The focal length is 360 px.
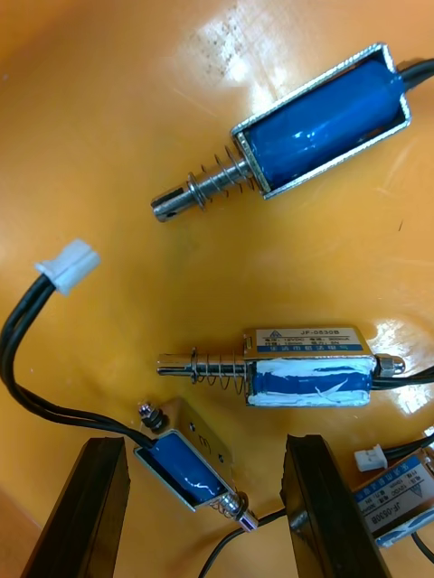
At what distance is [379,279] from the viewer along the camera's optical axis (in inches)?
3.52

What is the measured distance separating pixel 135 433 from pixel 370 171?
0.282 feet

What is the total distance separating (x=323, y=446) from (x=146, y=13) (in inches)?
4.24

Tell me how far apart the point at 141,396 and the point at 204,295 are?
0.123 ft

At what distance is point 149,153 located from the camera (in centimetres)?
8.0

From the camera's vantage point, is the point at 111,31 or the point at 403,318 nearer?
the point at 111,31

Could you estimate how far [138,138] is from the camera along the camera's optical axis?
79mm

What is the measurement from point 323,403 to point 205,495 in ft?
0.153

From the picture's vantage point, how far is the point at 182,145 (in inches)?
3.13

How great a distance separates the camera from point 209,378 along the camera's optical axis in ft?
0.334

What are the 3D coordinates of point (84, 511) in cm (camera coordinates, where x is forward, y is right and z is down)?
(7.6, -2.7, 5.0)

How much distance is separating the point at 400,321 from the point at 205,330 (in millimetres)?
52

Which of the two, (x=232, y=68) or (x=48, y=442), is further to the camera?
(x=48, y=442)

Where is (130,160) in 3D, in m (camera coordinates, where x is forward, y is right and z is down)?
(0.081, -0.018, -0.027)

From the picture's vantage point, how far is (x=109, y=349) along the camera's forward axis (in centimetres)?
9.9

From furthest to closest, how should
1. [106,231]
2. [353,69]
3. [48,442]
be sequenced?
1. [48,442]
2. [106,231]
3. [353,69]

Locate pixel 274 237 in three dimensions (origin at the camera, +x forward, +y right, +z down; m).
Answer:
(0.086, 0.016, -0.010)

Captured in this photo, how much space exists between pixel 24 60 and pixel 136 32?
0.080ft

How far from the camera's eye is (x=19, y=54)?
0.074 meters

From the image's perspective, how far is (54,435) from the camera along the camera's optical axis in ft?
0.363

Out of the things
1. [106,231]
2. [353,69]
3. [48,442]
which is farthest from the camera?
[48,442]

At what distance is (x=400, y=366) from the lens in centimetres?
8.7

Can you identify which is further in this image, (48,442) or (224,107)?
(48,442)
